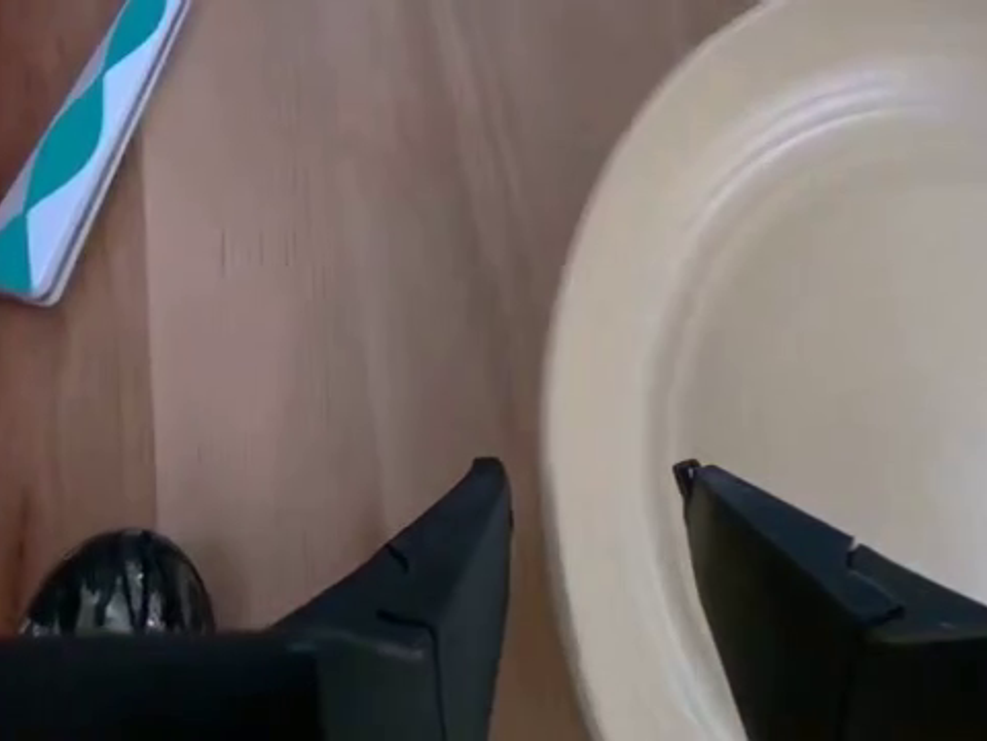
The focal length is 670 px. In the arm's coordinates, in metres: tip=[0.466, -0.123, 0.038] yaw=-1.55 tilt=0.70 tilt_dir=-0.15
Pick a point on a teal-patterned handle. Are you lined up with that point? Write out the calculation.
Teal-patterned handle: at (77, 149)
Going straight down, the gripper lands at: (570, 513)
Gap right in the picture ~ -0.106 m
Gap up in the picture ~ 0.072 m
Picture right, in the arm's axes = (cos(yaw), sin(yaw)) = (cos(-1.55), sin(-1.55)) = (0.021, -1.000)
Picture up, in the arm's axes = (-sin(yaw), cos(yaw)) = (1.000, 0.021)
Move = gap right * picture right + gap up * picture up = -0.106 * (0.021, -1.000) + 0.072 * (1.000, 0.021) = (0.070, 0.108) m
Goal = tip + move = (0.466, -0.123) + (0.070, 0.108) = (0.536, -0.015) m
Length of the move = sqrt(0.070**2 + 0.108**2) = 0.129 m
Lined up (within 0.02 m)? 0.129 >= 0.02, so no
